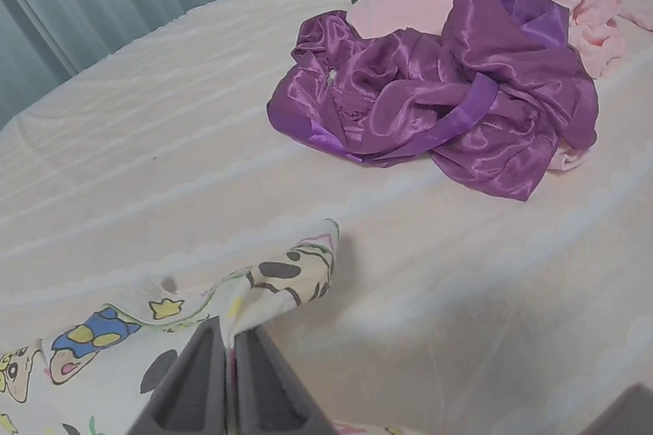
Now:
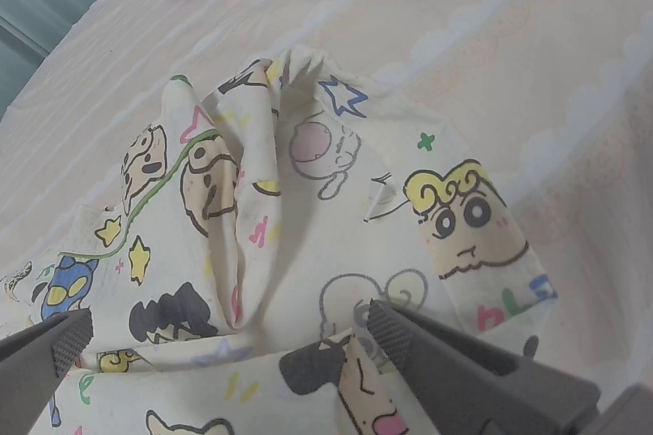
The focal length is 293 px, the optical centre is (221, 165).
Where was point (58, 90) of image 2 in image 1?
[70, 160]
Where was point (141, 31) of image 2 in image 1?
[213, 164]
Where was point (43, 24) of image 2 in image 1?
[79, 38]
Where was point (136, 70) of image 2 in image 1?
[204, 266]
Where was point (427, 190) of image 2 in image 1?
out of view
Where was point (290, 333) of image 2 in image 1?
out of view
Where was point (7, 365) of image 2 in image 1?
on the gripper
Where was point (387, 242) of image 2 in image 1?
out of view
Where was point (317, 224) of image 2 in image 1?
out of view
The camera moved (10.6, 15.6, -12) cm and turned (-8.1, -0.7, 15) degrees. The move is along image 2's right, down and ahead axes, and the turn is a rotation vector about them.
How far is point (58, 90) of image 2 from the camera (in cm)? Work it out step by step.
Match in image 1: (70, 160)
Lens distortion: too large to triangulate
Depth ≈ 58.0 cm
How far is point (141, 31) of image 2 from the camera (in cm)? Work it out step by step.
Match in image 1: (213, 164)
Lens distortion: too large to triangulate
Depth ≈ 39.5 cm
